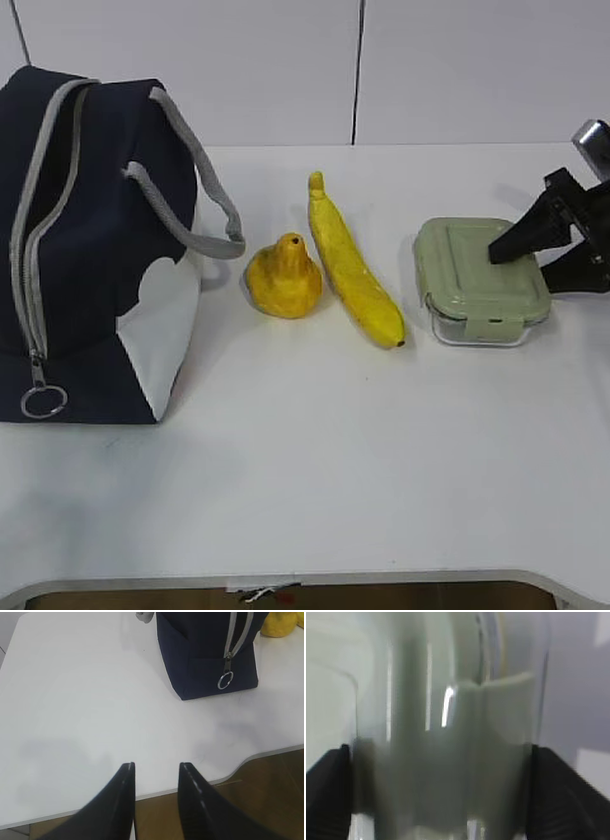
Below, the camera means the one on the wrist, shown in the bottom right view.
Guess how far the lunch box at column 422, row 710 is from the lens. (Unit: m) 0.094 m
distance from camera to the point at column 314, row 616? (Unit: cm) 11.4 cm
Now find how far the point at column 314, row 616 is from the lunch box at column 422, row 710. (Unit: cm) 4.7 cm
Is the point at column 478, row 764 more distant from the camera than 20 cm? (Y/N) N
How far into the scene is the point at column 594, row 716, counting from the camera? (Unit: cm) 13.5 cm
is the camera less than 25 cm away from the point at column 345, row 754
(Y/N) Y
